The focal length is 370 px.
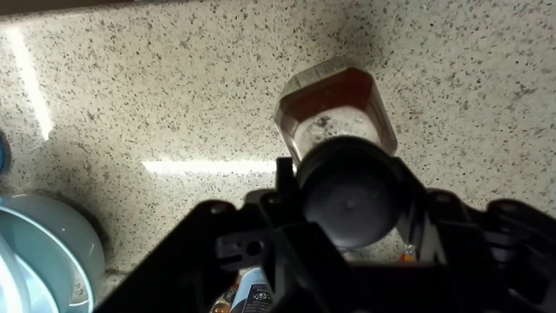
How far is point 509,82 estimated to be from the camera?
354 millimetres

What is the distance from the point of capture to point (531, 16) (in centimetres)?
32.9

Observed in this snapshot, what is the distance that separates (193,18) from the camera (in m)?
0.383

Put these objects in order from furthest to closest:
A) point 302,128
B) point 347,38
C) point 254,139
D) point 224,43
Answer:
point 254,139 > point 224,43 > point 347,38 > point 302,128

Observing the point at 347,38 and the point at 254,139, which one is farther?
the point at 254,139

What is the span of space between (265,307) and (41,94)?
1.225ft

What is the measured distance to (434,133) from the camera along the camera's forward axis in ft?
1.268

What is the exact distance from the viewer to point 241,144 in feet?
1.419

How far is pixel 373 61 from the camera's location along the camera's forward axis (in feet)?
1.210

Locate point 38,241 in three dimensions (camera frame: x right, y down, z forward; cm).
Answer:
(-27.2, 9.7, 42.3)

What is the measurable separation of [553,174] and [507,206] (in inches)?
12.90

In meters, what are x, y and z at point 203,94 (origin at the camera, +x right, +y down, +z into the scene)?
(-0.083, -0.070, 0.415)

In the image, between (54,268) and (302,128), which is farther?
(54,268)

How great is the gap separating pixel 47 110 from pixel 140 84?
13.8 centimetres

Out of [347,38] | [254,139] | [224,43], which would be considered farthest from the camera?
[254,139]

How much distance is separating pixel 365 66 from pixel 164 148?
0.829ft

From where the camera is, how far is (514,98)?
1.176 ft

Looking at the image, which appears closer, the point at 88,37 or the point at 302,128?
the point at 302,128

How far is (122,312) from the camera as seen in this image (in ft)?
0.261

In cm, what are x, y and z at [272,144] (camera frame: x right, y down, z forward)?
(-0.7, -1.4, 42.5)

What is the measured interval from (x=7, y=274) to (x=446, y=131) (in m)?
0.480

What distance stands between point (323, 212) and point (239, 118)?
0.291 metres

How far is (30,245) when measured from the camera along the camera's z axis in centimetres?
41.5
